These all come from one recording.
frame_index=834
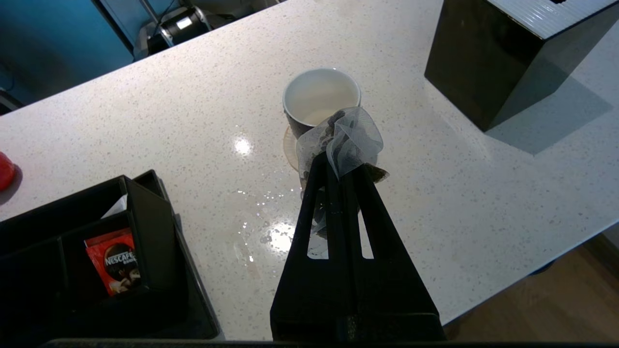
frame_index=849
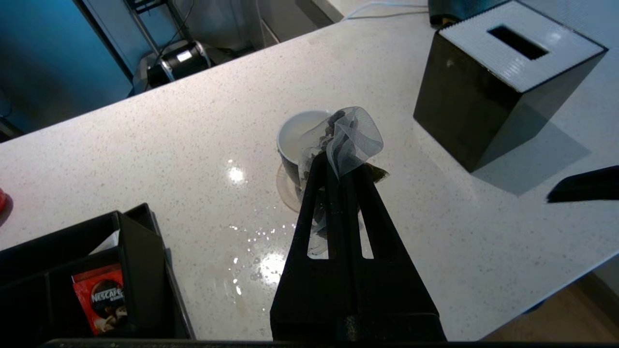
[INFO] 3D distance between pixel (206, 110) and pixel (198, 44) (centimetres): 86.2
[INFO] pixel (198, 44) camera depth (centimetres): 125.5
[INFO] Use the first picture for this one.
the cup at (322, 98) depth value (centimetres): 38.5
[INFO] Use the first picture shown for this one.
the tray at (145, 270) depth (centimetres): 30.5
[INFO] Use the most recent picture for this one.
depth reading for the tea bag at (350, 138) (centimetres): 12.6
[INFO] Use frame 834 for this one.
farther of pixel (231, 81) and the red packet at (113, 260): pixel (231, 81)
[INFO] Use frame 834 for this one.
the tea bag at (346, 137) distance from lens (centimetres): 13.0
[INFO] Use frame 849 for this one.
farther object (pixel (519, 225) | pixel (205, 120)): pixel (205, 120)
